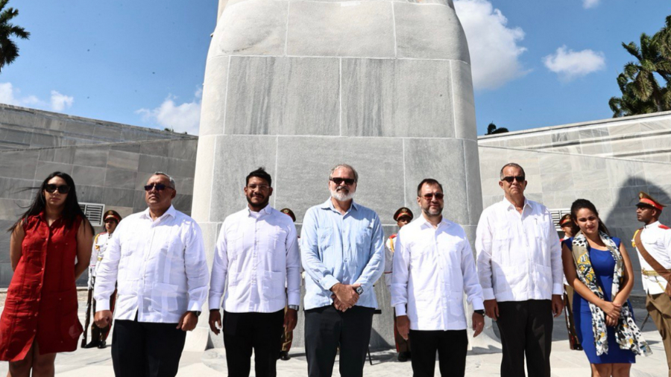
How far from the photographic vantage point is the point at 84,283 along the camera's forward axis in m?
14.6

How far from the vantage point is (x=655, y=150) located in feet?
48.9

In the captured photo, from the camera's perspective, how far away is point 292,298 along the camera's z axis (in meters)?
3.06

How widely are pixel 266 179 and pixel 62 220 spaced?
1.55 m

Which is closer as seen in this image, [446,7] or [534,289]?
[534,289]

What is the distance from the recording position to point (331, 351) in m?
2.77

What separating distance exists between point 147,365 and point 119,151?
44.0 feet

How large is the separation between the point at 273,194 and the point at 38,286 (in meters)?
3.08

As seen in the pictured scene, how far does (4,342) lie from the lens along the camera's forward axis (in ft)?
9.00

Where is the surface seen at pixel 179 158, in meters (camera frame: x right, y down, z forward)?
(-5.93, -1.15, 15.32)

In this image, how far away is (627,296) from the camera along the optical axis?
3.17 m

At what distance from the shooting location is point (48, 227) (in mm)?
2973

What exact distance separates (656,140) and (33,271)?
61.2ft

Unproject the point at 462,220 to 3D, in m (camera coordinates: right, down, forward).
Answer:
(1.77, 0.44, 5.61)

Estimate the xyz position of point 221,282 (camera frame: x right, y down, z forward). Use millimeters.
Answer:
(-901, 743, 3176)

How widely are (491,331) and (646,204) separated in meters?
2.49

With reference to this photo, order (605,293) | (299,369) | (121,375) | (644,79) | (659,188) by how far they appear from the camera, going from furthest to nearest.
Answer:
(644,79) → (659,188) → (299,369) → (605,293) → (121,375)

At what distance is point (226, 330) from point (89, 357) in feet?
10.5

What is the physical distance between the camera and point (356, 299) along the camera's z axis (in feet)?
8.95

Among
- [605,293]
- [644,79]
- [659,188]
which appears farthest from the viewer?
[644,79]

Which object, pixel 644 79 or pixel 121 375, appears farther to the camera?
pixel 644 79

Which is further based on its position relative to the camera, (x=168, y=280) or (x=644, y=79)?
(x=644, y=79)

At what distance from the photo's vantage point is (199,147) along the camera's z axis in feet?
19.3
